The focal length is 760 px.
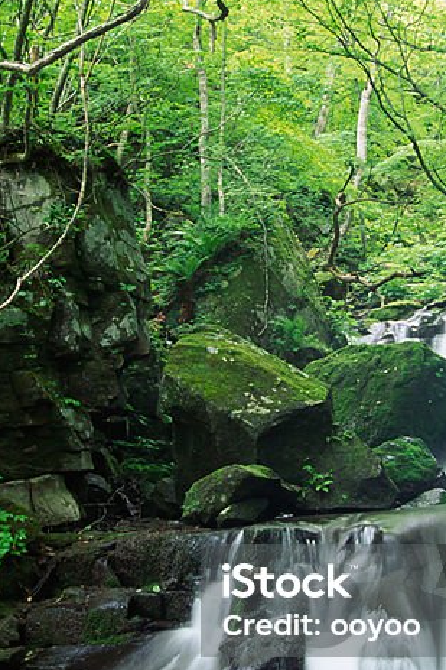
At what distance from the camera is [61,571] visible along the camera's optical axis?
6324mm

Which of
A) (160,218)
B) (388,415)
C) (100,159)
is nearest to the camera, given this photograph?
(100,159)

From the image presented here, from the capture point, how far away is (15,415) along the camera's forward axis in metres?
7.00

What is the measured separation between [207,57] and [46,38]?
3746 millimetres

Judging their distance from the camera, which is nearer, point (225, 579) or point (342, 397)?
point (225, 579)

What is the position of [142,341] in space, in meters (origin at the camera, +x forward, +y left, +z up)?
(8.24, 0.83, -0.08)

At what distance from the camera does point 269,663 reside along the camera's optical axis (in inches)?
194

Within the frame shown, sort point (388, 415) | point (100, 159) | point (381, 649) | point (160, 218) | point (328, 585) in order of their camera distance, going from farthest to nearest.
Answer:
point (160, 218)
point (388, 415)
point (100, 159)
point (328, 585)
point (381, 649)

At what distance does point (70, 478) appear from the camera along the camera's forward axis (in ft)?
24.4

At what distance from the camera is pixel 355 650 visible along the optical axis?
508 cm

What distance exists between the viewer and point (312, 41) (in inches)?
506

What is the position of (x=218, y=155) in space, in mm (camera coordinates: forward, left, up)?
(11769, 37, 2722)

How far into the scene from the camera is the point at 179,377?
857cm

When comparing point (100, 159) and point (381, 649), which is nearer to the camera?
point (381, 649)

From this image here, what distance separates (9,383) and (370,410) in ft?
17.1

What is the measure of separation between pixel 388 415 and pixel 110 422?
398cm

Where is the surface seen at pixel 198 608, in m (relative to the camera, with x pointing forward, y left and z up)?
(5.97, 0.18, -2.14)

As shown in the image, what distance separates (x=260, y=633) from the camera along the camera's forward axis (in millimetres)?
5361

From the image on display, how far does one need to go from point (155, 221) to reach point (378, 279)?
4.64 meters

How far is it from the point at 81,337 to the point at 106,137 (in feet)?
13.8

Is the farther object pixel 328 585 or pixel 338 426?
pixel 338 426

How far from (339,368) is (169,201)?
16.1ft

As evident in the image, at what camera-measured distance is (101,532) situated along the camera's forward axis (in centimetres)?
718
